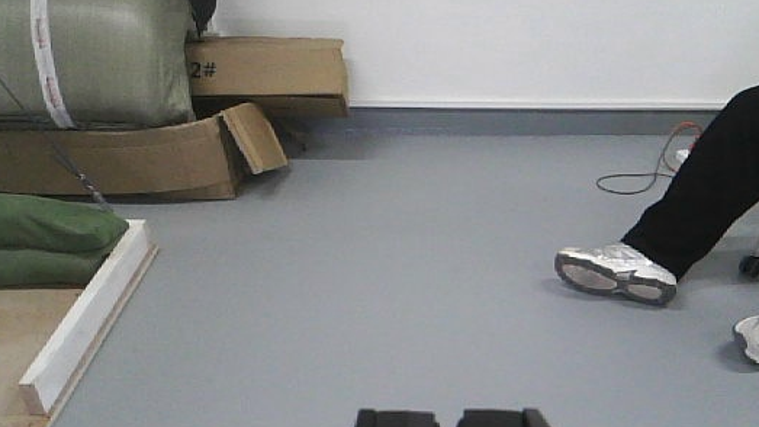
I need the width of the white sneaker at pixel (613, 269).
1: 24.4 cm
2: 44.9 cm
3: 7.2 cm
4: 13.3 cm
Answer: 4: 13.3 cm
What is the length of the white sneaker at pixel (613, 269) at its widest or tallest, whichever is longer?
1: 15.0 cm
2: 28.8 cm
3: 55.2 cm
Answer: 2: 28.8 cm
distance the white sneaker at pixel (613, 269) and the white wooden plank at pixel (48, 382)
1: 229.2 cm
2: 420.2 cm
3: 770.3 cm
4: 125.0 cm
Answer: 4: 125.0 cm
